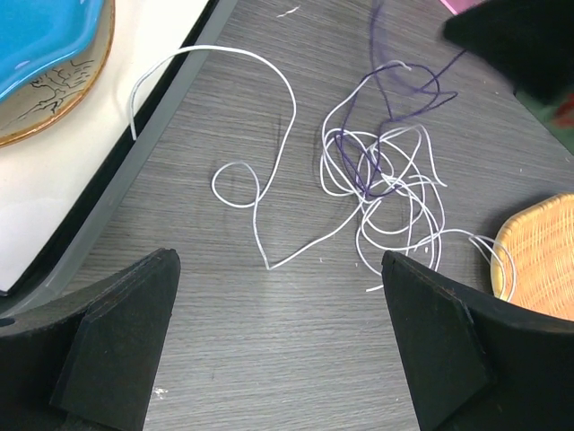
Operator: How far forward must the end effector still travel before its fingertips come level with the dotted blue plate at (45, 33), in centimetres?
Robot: 8.3 centimetres
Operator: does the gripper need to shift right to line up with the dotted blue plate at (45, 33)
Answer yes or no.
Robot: no
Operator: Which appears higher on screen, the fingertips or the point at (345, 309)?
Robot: the fingertips
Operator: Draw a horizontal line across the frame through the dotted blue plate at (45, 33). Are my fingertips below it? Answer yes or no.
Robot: yes
